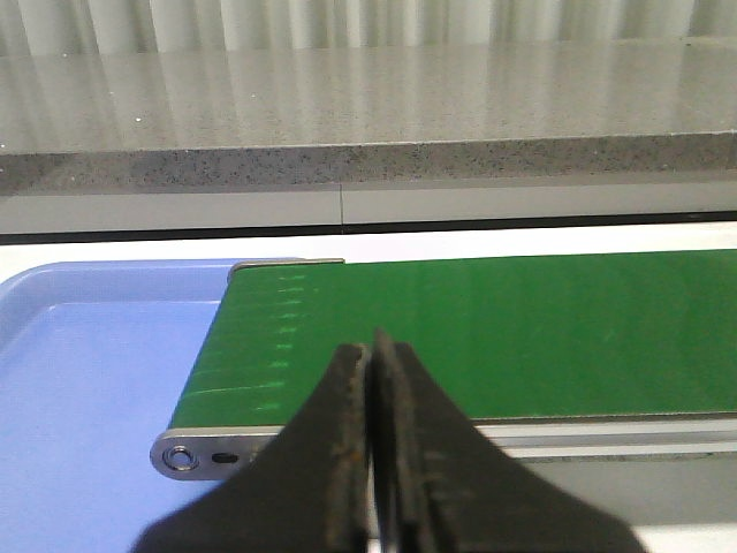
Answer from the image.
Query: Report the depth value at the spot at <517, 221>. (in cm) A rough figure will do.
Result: ~59 cm
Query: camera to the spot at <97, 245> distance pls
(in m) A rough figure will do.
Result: ~0.58 m
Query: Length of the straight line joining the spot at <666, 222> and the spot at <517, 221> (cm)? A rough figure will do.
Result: ~15 cm
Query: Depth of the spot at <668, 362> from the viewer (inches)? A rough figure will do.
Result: ~11 in
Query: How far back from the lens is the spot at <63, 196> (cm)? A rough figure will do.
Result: ~58 cm
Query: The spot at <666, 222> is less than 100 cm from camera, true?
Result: yes
